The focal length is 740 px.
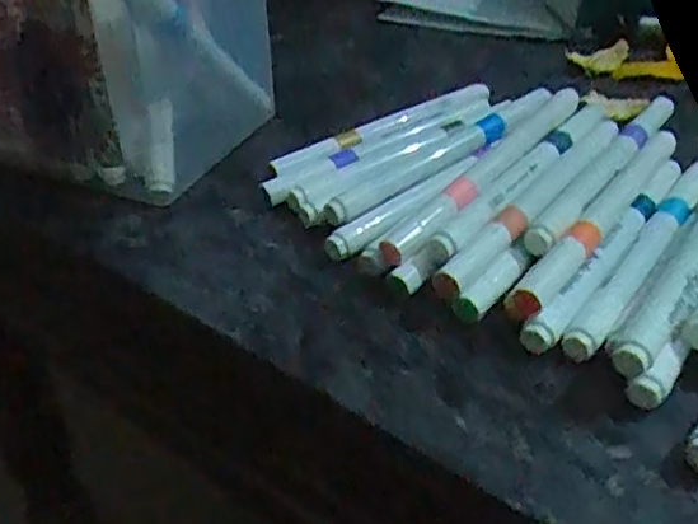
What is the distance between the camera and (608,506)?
204mm

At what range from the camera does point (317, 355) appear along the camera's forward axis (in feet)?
0.844

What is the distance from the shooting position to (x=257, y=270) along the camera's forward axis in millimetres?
287

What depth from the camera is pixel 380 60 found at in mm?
510

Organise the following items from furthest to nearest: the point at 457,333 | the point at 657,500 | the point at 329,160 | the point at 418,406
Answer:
the point at 329,160
the point at 457,333
the point at 418,406
the point at 657,500

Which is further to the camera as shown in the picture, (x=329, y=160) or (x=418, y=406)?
(x=329, y=160)

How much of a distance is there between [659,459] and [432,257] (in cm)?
10.0

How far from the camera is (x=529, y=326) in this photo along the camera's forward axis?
248 millimetres

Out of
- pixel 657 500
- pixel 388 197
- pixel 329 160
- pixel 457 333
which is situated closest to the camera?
pixel 657 500

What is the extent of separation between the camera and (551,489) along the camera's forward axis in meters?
0.208

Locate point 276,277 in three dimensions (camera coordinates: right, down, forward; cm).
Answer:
(-2.8, 0.6, 28.2)

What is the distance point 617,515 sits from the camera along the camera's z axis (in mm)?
202

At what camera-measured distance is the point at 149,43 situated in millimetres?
307

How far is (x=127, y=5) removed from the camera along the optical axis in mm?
279

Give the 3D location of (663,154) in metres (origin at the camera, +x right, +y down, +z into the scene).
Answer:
(0.137, -0.047, 0.325)

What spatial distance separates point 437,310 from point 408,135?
12.1 centimetres

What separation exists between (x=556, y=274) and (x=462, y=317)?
0.036 m

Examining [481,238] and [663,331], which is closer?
[663,331]

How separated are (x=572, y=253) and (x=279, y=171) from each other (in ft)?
0.436

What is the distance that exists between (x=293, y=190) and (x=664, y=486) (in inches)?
7.16

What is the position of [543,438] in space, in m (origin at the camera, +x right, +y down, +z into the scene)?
(0.058, 0.053, 0.222)

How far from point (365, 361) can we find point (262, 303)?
1.91 inches

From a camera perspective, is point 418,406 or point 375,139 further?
point 375,139
